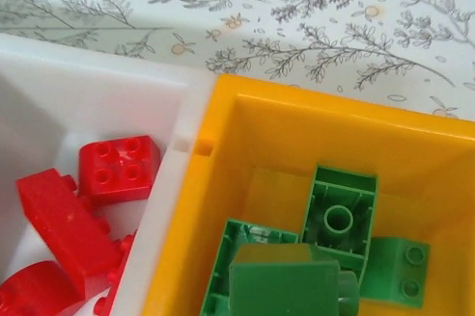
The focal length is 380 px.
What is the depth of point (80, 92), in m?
0.179
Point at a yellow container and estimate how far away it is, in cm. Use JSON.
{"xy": [265, 133], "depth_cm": 17.6}
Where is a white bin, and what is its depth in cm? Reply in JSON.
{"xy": [51, 99], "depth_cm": 19.4}
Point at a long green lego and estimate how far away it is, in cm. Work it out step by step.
Pixel: (343, 196)
Edge pixels: (305, 217), (371, 229)
Apparent size = √((371 − 305)² + (229 − 217)²) = 67 px
Actual size ≈ 3.1 cm
Distance = focal length × actual size ÷ apparent size = 380 × 3.1 ÷ 67 = 17.6 cm
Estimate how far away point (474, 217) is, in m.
0.143
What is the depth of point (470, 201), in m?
0.149
